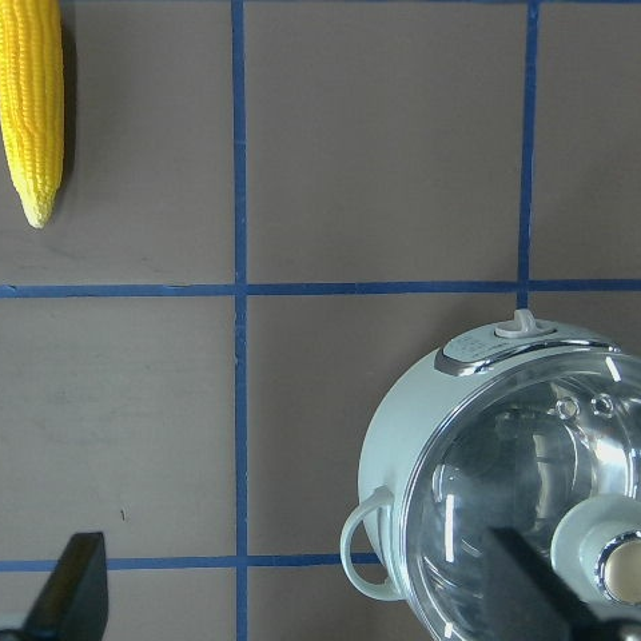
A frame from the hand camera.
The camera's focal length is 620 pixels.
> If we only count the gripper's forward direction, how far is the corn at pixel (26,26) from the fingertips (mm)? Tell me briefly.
Roughly 323 mm ahead of the tips.
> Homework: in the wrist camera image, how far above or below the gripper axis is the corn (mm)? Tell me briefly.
It's 245 mm up.
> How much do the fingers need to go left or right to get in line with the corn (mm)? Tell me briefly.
That's 172 mm to the left.
